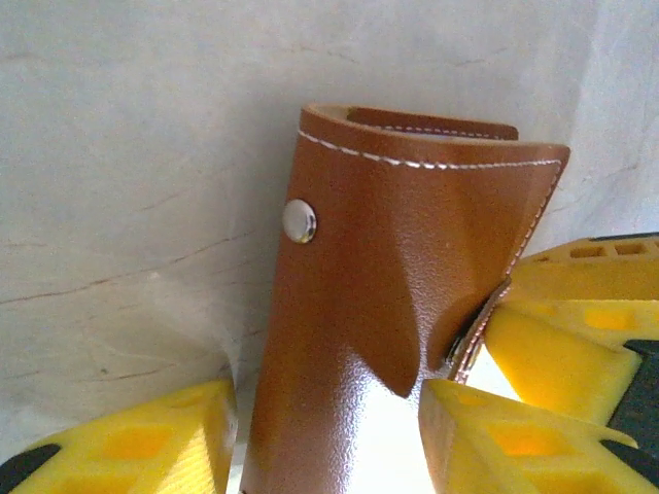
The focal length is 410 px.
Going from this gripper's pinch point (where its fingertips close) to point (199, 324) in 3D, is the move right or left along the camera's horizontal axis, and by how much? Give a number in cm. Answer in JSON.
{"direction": "left", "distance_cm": 2.6}

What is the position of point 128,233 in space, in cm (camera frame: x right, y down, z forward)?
(-3.2, -0.3, 6.6)

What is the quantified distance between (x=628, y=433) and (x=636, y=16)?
0.365ft

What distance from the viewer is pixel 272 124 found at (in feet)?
0.233

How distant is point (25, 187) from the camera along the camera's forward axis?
5.6 centimetres

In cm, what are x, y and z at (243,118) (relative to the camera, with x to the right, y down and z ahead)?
(-1.3, -2.2, 6.8)

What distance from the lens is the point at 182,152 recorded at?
65mm

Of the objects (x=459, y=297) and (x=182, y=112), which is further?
(x=459, y=297)

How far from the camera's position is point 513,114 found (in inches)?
4.12

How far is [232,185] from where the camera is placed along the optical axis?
2.85 inches

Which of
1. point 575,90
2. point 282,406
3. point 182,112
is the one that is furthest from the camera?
point 575,90

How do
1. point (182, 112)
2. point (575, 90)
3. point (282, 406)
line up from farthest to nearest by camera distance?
point (575, 90)
point (282, 406)
point (182, 112)

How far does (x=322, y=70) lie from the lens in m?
0.071

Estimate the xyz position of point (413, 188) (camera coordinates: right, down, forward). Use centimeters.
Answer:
(1.5, -1.0, 6.7)

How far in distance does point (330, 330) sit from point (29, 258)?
0.165 feet

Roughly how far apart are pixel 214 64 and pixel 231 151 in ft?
0.046

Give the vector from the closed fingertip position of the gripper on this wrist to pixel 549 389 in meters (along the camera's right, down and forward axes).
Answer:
(0.055, 0.000, 0.006)

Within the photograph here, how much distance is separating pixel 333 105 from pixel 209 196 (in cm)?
2.7

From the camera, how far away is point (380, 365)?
0.085 meters

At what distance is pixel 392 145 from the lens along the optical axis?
0.062 m

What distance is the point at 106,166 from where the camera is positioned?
0.060 meters

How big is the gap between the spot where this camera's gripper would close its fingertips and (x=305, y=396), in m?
0.012

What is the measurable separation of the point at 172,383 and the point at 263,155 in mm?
52

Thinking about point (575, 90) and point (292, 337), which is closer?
point (292, 337)

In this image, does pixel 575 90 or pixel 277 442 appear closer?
pixel 277 442

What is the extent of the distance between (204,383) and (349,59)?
71mm

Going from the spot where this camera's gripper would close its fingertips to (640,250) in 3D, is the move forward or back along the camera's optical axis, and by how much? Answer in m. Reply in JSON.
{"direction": "forward", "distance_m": 0.038}
